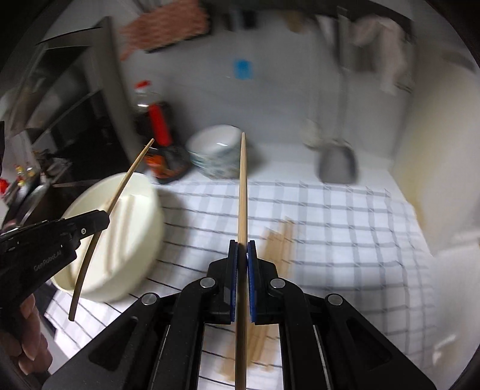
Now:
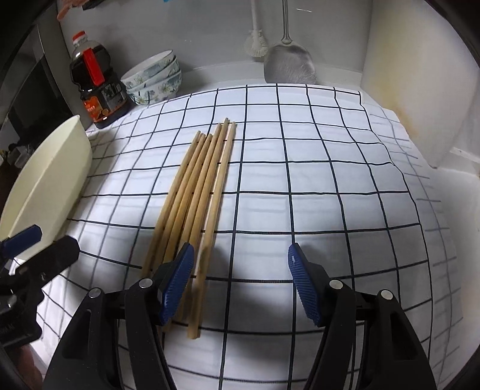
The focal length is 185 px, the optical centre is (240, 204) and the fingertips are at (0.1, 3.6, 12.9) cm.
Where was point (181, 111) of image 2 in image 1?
[248, 199]
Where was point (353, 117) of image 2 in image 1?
[379, 218]
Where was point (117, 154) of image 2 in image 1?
[188, 227]
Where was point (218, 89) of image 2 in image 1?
[278, 182]
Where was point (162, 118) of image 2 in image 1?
[231, 202]
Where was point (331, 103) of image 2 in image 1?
[364, 204]
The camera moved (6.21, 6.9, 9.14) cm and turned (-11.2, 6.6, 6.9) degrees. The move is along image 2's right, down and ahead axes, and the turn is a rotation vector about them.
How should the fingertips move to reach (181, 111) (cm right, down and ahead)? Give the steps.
Same point in image 1: (248, 199)
Lens distortion: too large to triangulate
Depth by eye ≈ 25.5 cm
Right of the camera ≈ -9.4 cm
Down from the camera ≈ -14.8 cm
Offset = (right, down, depth) - fingertips = (-9.4, -14.8, 25.5) - (0.1, 3.6, 12.9) = (-9.5, -18.4, 12.6) cm
If I closed now, would that point be between the fingertips? no
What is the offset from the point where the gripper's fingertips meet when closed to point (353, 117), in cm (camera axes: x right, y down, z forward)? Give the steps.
Same point in image 1: (379, 218)
Lens distortion: too large to triangulate
Depth by eye ≈ 21.7 cm
Right of the camera ≈ 16.9 cm
Down from the camera ≈ -13.2 cm
Offset = (right, down, depth) - fingertips = (16.9, -13.2, 21.7) - (0.1, 3.6, 12.9) = (16.8, -16.8, 8.8) cm
If I closed now, would that point be between the fingertips? no
